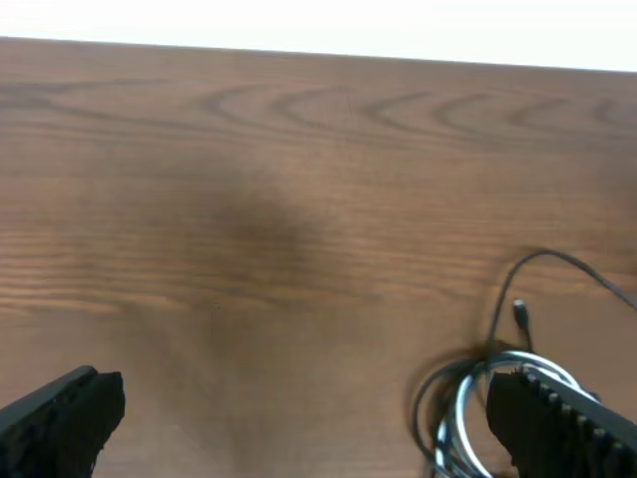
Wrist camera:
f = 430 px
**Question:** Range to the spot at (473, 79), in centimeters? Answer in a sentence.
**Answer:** The spot at (473, 79) sits 59.7 centimeters from the camera.

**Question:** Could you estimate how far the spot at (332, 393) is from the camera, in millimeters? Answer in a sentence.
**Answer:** In this image, the depth of the spot at (332, 393) is roughly 371 millimeters.

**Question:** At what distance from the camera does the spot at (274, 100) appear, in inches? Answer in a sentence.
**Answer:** The depth of the spot at (274, 100) is 20.6 inches.

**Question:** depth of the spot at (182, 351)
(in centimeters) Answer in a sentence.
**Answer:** In camera coordinates, the spot at (182, 351) has a depth of 36.9 centimeters.

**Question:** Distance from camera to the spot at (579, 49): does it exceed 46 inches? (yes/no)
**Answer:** no

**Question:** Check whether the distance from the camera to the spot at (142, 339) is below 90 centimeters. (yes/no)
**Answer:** yes

